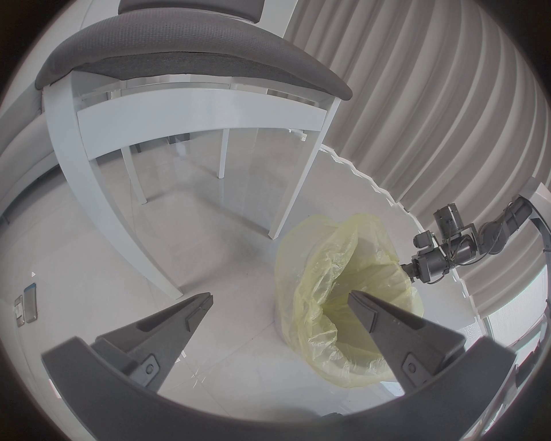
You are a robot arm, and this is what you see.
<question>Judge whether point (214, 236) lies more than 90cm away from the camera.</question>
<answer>no</answer>
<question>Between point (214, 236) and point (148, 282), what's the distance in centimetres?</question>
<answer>23.5cm</answer>
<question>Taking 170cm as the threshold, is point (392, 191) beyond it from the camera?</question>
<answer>no</answer>
